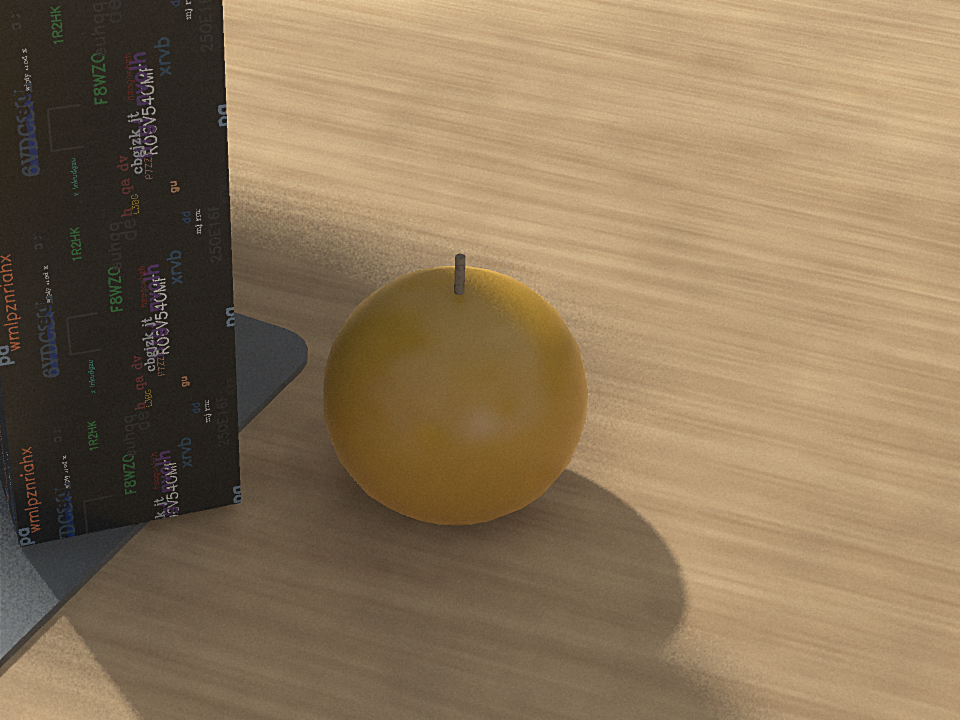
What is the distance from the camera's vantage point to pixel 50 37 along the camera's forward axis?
42.6cm

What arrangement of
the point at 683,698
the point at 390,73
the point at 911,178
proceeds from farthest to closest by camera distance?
1. the point at 390,73
2. the point at 911,178
3. the point at 683,698

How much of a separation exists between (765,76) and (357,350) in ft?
0.954

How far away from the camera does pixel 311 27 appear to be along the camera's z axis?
0.747 m

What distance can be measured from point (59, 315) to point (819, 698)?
194mm

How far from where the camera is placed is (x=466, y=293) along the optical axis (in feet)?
1.609

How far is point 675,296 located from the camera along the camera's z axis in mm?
606

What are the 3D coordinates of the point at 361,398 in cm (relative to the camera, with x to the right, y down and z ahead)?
(-2.8, 0.9, 48.4)

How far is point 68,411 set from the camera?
479 millimetres

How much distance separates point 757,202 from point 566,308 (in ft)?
0.300

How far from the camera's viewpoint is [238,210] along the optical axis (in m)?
0.637

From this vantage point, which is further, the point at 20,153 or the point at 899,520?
the point at 899,520

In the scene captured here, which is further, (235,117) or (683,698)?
(235,117)

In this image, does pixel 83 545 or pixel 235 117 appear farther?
pixel 235 117

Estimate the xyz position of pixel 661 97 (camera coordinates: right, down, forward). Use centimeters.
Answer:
(6.3, -9.2, 71.1)

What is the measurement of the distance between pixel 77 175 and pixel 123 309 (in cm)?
3.7

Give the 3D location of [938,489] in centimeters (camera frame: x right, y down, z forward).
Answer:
(12.0, 3.4, 53.4)

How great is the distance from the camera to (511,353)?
0.480 meters

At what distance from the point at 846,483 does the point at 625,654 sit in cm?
9.2

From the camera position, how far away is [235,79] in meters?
0.710

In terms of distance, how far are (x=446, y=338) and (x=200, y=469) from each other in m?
0.073

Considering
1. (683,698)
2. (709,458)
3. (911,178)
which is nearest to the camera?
(683,698)

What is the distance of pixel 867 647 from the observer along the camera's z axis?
1.582 feet
